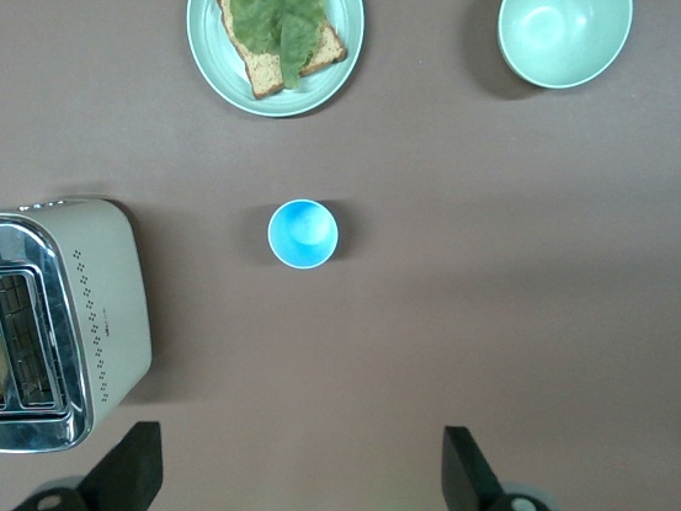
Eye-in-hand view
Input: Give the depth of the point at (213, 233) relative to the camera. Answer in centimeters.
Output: 61.1
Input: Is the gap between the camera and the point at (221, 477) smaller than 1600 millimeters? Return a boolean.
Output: True
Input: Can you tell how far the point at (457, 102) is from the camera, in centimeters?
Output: 57.2
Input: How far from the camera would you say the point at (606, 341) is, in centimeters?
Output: 62.9
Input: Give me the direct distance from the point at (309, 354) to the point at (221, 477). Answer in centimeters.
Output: 23.8
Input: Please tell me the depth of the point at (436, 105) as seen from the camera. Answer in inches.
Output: 22.6
